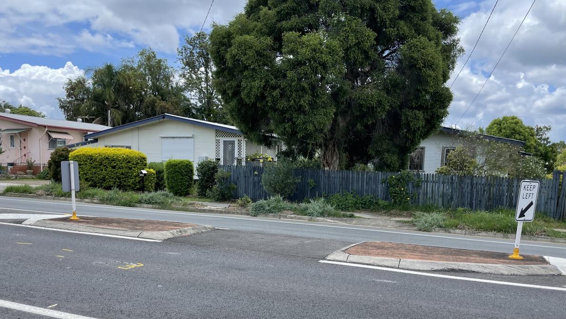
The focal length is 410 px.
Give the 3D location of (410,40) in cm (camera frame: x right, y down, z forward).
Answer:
(462, -433, 1476)

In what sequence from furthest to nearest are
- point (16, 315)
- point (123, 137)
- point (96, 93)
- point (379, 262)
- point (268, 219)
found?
point (96, 93) > point (123, 137) > point (268, 219) > point (379, 262) > point (16, 315)

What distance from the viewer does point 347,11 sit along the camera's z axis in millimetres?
15052

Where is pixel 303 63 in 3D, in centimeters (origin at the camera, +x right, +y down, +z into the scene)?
(70, -332, 1416)

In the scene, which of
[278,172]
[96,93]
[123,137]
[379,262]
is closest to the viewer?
[379,262]

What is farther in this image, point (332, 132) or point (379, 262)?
point (332, 132)

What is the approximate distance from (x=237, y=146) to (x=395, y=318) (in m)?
20.1

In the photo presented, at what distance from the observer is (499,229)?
1202 cm

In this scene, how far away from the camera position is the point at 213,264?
6.71 m

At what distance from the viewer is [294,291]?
5453 millimetres

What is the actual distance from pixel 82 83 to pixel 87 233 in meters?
44.4

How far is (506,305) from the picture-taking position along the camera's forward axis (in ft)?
16.7

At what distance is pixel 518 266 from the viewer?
6.76 m

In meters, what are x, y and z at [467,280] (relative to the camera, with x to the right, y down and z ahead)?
(2.79, 1.83, 6.14)

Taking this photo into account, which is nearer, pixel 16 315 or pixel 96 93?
pixel 16 315

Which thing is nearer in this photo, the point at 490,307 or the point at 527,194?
the point at 490,307

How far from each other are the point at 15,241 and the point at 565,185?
1615cm

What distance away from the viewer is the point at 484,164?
1645 centimetres

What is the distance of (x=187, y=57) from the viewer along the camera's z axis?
4656 cm

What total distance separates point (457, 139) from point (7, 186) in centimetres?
2215

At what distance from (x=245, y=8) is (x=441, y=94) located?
8920mm

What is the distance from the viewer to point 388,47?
16.2 metres

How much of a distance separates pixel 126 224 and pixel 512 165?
14.3 m
